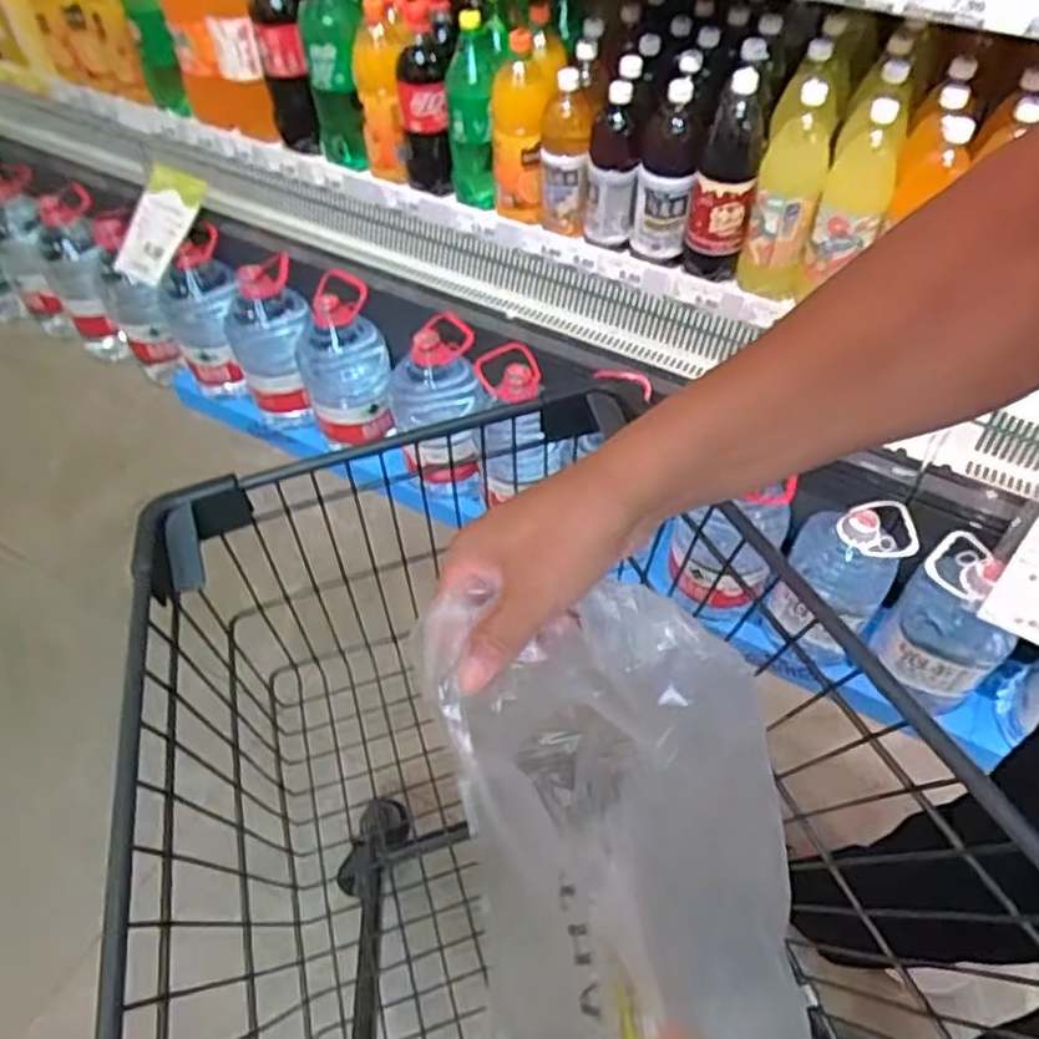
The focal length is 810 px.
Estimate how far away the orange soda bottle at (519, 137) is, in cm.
128.2
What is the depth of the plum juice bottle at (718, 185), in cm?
114.7
